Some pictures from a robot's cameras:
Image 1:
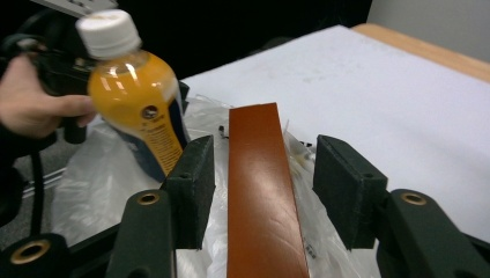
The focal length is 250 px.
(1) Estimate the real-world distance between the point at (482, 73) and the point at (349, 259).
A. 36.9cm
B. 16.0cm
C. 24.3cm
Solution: A.
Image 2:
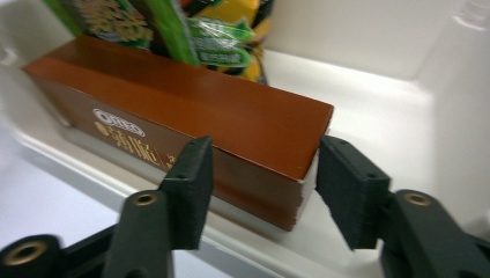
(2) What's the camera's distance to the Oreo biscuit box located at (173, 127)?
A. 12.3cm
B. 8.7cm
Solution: A.
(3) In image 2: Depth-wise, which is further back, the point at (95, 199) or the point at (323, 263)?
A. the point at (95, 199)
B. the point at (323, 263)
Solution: A.
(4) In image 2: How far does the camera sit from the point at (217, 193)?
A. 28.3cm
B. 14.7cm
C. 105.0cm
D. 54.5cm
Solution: B.
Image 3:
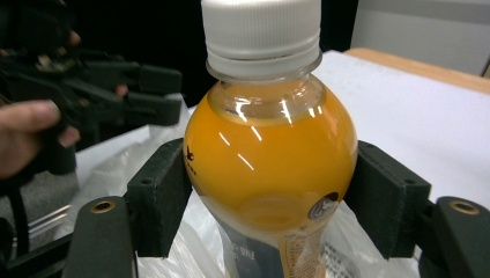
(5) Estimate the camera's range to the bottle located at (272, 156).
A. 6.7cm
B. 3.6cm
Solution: A.
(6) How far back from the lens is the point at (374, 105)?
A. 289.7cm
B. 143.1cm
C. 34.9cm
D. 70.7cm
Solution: C.
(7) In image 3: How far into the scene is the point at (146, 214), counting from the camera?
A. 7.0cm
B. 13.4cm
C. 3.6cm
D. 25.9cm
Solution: A.
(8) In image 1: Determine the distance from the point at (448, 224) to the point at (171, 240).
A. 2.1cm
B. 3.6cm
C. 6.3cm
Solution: C.
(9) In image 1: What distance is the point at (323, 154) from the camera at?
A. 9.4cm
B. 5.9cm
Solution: A.
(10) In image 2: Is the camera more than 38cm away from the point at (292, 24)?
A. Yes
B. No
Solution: B.
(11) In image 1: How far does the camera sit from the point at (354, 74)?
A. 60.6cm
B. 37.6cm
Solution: B.
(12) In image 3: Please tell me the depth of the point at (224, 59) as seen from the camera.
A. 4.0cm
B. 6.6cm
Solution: B.
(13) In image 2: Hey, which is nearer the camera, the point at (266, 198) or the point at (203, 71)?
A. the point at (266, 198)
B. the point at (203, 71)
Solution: A.
